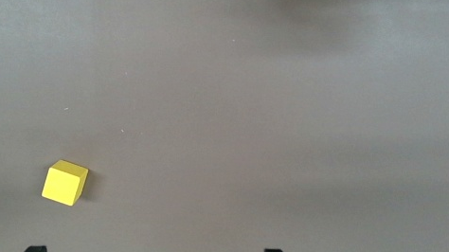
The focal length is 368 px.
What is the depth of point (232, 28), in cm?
56.0
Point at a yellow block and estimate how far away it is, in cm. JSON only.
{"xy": [64, 182], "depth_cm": 55.4}
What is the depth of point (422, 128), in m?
0.58
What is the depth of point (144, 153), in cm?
59.6
